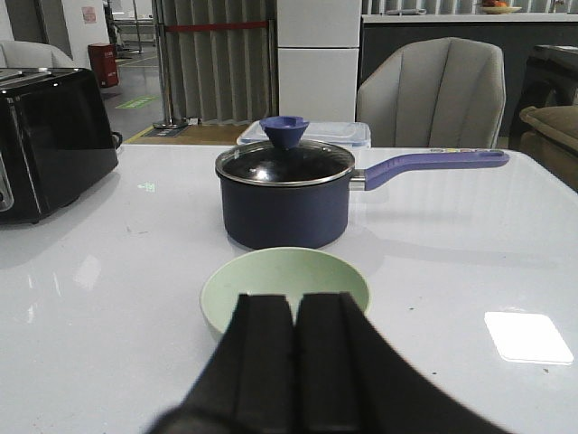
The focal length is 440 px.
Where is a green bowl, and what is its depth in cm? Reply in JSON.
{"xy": [284, 281], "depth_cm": 42.7}
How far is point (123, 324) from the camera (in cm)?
41.1
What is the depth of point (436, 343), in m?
0.385
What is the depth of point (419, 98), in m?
1.604
